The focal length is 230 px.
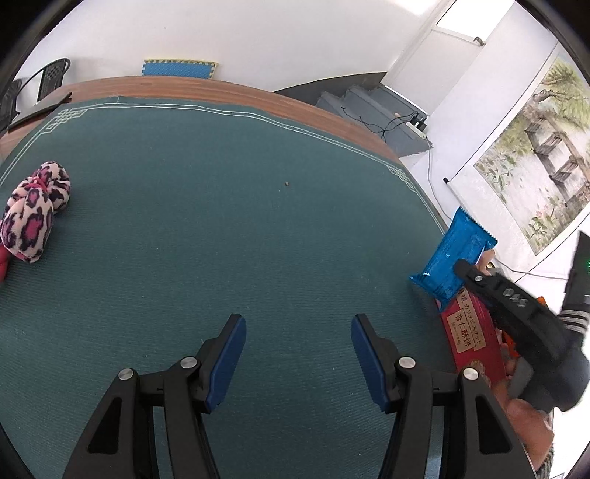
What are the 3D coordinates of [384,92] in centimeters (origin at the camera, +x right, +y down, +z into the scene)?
(76.1, -147.0, 148.9)

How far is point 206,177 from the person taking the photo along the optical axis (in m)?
0.19

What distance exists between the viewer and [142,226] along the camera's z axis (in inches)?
5.42

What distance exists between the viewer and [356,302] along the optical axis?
7.27 inches

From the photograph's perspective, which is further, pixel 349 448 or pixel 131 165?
pixel 131 165

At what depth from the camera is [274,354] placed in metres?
0.13

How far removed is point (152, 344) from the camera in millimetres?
103

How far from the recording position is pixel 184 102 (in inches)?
10.18

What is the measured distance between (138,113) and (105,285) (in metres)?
0.26

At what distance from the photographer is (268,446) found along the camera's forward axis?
3.80 inches

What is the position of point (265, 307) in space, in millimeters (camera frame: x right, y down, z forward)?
(-22, 32, 148)

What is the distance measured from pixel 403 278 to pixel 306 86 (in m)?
1.93

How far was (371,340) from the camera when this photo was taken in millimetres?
94

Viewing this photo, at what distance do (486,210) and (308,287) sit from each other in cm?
130.6

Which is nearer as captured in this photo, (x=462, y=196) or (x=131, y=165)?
(x=131, y=165)

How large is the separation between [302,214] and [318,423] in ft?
0.59

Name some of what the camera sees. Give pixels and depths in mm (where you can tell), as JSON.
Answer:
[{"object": "wooden table", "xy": [184, 87], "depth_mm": 301}, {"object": "red container", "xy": [468, 339], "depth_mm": 188}, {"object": "packet", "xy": [452, 260], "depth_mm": 202}, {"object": "green mat", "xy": [221, 221], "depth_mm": 171}, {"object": "pink leopard-print cloth", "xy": [34, 212]}]

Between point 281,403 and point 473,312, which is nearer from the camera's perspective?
point 281,403
